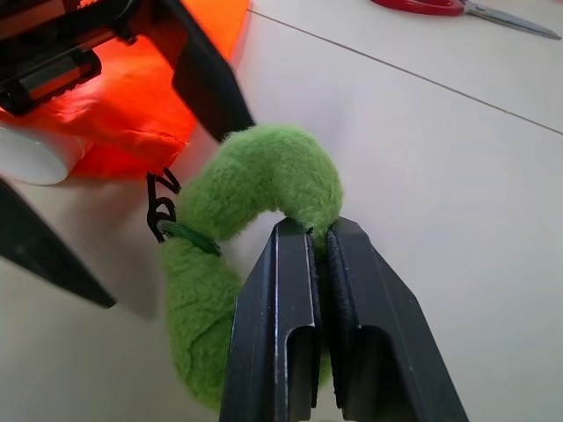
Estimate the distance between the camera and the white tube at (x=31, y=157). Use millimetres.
Approximately 141 mm
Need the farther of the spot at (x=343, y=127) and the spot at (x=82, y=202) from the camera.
The spot at (x=343, y=127)
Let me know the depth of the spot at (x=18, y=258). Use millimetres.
Approximately 93 mm
